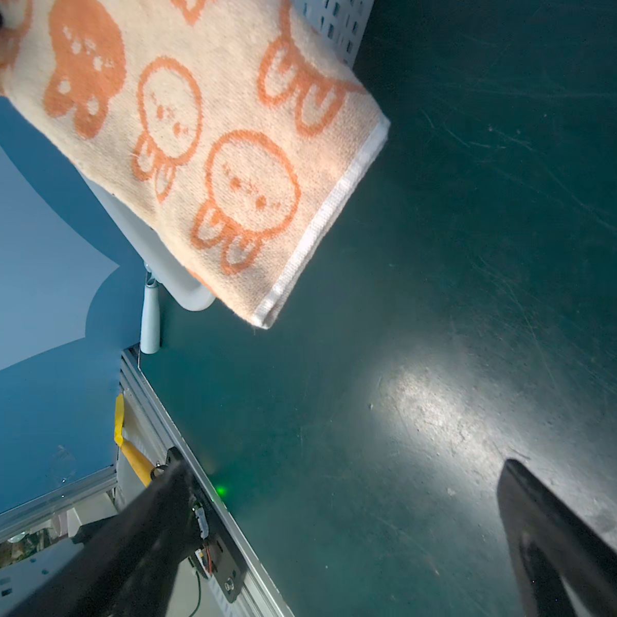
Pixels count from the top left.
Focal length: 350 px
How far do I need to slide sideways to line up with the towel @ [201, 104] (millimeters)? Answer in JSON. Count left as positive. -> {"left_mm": 64}
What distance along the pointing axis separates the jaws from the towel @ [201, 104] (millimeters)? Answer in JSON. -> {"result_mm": 129}
